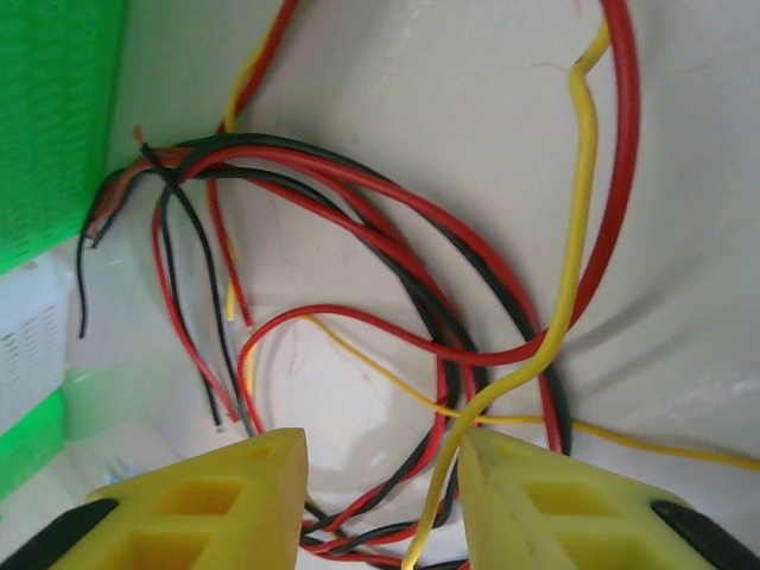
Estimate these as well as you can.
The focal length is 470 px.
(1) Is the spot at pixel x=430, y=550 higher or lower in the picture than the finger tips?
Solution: Lower.
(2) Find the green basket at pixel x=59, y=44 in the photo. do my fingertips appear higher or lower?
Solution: Lower.
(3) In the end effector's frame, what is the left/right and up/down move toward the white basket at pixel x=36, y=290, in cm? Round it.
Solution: 21 centimeters left / 6 centimeters down.
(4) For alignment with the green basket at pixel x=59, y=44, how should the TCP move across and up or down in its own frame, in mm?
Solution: 101 millimeters left / 74 millimeters up.
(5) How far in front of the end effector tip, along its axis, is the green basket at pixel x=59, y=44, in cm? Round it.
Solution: Approximately 9 centimeters.
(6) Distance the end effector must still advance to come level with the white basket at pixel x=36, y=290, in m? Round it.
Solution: Approximately 0.18 meters.
